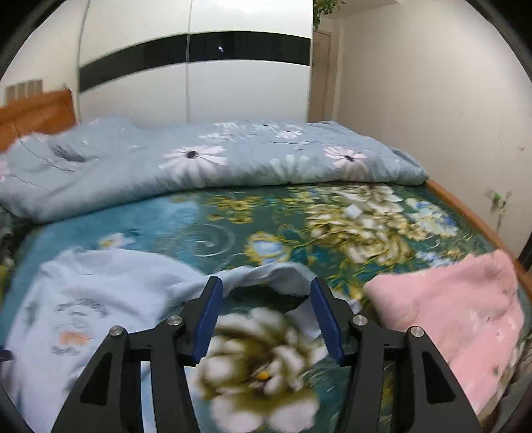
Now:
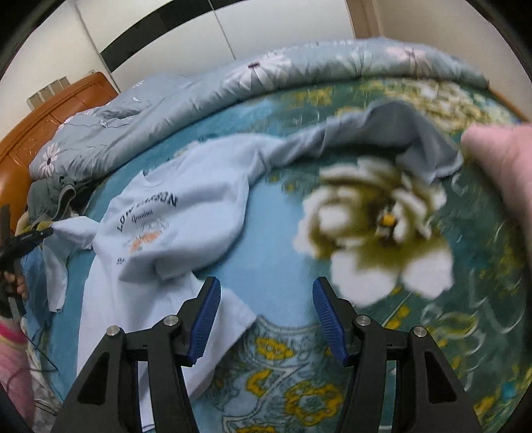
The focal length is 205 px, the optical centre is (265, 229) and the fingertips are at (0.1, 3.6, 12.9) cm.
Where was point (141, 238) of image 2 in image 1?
[71, 335]
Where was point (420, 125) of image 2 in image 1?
[312, 290]
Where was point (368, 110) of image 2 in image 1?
[270, 269]
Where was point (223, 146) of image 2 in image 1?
[141, 263]
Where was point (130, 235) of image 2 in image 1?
[60, 323]
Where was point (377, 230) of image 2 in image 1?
[251, 384]
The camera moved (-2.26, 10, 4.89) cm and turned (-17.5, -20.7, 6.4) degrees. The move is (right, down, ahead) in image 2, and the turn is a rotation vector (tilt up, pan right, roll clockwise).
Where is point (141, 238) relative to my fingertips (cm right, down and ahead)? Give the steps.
In image 1: (71, 335)
Lens distortion: too large to triangulate
Estimated depth ~ 24.1 cm
Right of the camera ~ -16.7 cm
Down from the camera ~ 1.3 cm
From the fingertips = (right, down, depth) - fingertips = (-16.7, 1.3, 24.1) - (0.1, 3.6, 12.9) = (-16.8, -2.3, 11.2) cm
Is that point where the fingertips would close? no
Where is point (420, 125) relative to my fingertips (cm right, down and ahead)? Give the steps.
In image 1: (312, 290)
Lens distortion: too large to triangulate
Estimated depth ~ 13.5 cm
Right of the camera ~ 14.9 cm
Down from the camera ~ -10.0 cm
From the fingertips = (right, down, depth) - fingertips = (14.9, -10.0, 13.5) - (0.1, 3.6, 12.9) = (14.8, -13.6, 0.6) cm
Is that point where the fingertips would close? no
